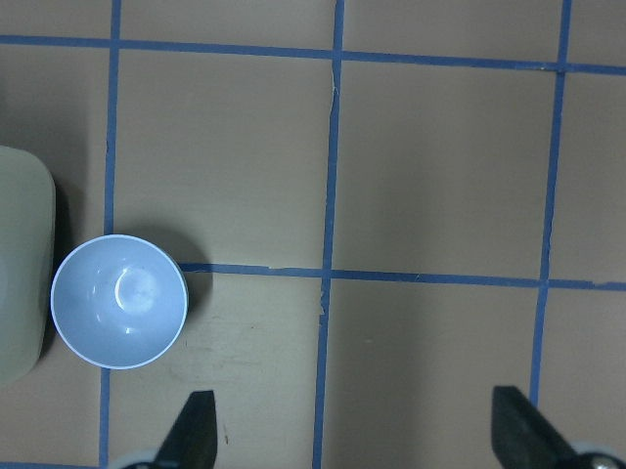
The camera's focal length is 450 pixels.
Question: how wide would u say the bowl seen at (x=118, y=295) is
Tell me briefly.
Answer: From the image, the width of the bowl seen at (x=118, y=295) is estimated at 13.5 cm.

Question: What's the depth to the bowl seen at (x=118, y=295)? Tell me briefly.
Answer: The camera sees the bowl seen at (x=118, y=295) at a depth of 50.3 cm.

